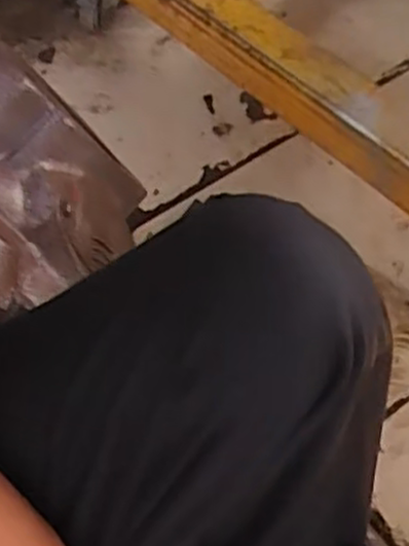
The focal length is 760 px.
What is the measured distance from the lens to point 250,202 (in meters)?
0.37

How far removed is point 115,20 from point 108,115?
0.643 feet

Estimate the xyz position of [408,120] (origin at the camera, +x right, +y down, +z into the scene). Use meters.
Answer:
(0.237, -0.176, 0.924)

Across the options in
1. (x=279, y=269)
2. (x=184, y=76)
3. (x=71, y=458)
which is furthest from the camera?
(x=184, y=76)

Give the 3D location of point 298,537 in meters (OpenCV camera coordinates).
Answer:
(0.064, 0.179, 0.507)

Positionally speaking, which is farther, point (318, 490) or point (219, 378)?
point (318, 490)

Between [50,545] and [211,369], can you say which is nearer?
[211,369]

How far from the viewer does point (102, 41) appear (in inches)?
50.99

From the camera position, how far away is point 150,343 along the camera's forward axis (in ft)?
1.11

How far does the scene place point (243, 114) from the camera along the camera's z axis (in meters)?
1.17

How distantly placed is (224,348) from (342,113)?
656 millimetres

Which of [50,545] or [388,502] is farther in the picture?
[388,502]

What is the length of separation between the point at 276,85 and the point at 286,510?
655 millimetres

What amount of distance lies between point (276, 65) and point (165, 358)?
706 mm

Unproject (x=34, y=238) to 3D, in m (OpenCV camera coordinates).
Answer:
(-0.149, -0.030, 0.657)

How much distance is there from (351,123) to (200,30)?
275 mm

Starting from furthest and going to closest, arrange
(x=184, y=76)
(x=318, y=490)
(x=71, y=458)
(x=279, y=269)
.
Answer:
(x=184, y=76), (x=318, y=490), (x=71, y=458), (x=279, y=269)

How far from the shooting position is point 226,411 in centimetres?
33.5

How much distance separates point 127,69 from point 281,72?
343mm

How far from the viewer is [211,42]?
1055 mm

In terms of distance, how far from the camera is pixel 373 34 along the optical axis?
4.254 feet

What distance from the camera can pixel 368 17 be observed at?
4.231 feet

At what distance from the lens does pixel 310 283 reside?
31.7 cm
